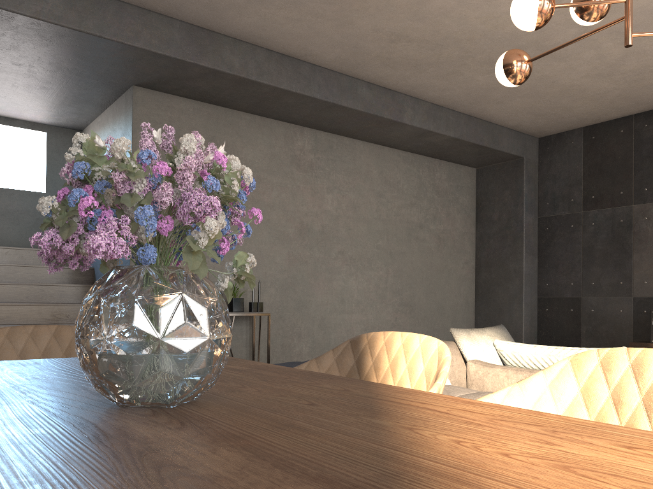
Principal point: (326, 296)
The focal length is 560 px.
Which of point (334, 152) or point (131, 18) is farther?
point (334, 152)

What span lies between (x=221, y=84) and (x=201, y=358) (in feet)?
14.7

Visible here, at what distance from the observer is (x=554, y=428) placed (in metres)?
0.67

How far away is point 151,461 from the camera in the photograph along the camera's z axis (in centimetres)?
51

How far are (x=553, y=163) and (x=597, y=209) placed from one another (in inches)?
33.7

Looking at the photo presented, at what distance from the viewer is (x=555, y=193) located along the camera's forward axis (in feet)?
22.9

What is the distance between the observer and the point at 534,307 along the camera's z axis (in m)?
7.13

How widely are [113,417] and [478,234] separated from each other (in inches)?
287

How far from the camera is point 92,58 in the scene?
4288 millimetres

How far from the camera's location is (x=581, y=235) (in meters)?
6.71

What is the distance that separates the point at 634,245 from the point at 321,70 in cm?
392

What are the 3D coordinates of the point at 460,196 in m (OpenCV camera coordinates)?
(1.76, -1.31, 7.40)

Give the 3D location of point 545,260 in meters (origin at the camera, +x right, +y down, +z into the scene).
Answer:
(2.75, -0.44, 7.08)

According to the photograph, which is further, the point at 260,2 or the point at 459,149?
the point at 459,149

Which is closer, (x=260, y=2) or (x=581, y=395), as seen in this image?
(x=581, y=395)

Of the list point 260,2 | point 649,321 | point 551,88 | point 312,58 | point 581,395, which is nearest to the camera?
point 581,395

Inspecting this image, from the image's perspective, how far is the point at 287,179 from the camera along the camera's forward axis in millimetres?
5751

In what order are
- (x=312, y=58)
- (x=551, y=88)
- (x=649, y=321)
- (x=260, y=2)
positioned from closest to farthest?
(x=260, y=2) → (x=312, y=58) → (x=551, y=88) → (x=649, y=321)

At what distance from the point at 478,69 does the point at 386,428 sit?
514 cm

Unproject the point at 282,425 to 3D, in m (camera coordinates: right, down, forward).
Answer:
(-0.05, 0.15, 0.66)

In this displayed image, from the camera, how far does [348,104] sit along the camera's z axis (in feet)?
17.3

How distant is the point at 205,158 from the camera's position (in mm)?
760

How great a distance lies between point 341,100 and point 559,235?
3392mm
